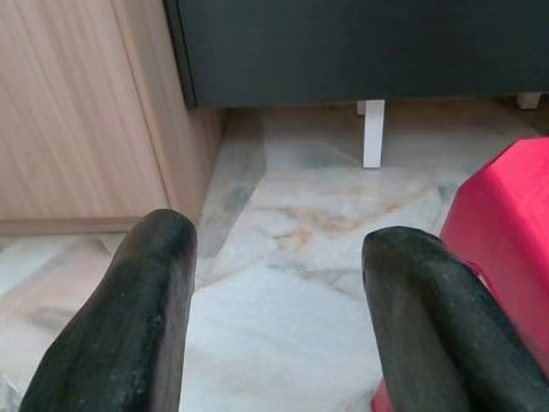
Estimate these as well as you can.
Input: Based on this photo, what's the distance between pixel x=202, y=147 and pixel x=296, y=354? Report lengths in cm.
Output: Best guess: 50.0 cm.
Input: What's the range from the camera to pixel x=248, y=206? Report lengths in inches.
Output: 41.4 in or so.
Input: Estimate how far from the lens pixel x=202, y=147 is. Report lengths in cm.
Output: 104.4 cm.
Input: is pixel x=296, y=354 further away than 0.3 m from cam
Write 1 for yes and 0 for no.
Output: 1
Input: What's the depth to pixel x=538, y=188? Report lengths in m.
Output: Around 0.325 m.
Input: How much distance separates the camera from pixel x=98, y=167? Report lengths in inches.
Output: Somewhere near 32.7 in.
